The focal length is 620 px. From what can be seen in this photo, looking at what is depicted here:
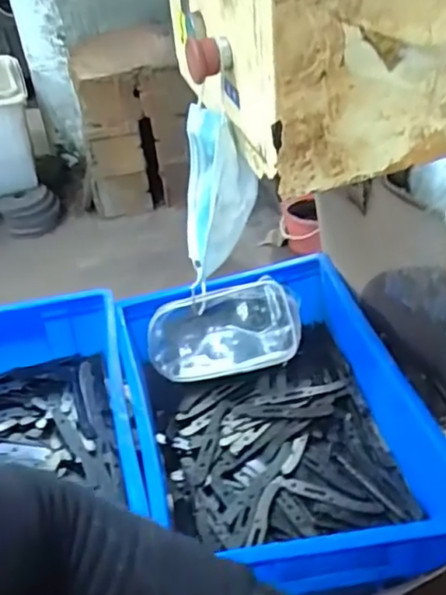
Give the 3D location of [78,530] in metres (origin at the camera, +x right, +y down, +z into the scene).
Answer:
(-0.071, 0.114, 0.305)

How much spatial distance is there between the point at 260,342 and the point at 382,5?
18.57 inches

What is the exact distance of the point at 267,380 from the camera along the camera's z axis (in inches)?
32.06

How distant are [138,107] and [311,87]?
1721 millimetres

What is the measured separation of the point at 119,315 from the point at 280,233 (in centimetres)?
126.8

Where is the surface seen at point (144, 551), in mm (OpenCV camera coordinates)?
(-40, 129, 315)

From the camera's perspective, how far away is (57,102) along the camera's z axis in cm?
241.7

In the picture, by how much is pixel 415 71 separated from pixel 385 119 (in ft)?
0.131

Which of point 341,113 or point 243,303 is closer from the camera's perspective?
point 341,113

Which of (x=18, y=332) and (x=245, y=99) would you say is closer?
(x=245, y=99)

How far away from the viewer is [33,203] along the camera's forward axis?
214.5 cm

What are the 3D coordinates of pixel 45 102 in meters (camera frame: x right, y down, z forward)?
(-0.705, -0.776, 2.430)

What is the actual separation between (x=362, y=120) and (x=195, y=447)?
0.443 m

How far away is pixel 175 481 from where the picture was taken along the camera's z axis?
2.327 ft

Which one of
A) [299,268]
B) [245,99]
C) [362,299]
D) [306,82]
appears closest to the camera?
[306,82]

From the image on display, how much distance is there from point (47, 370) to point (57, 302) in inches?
3.74

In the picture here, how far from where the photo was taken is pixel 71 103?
7.670 ft

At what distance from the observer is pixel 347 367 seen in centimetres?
81.4

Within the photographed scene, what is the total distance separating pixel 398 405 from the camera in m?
0.715

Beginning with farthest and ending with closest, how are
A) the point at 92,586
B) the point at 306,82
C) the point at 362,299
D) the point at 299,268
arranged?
1. the point at 299,268
2. the point at 362,299
3. the point at 306,82
4. the point at 92,586

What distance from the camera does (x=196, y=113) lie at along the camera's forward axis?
1.843 ft

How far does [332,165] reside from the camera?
0.475 m

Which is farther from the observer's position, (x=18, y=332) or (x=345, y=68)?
(x=18, y=332)
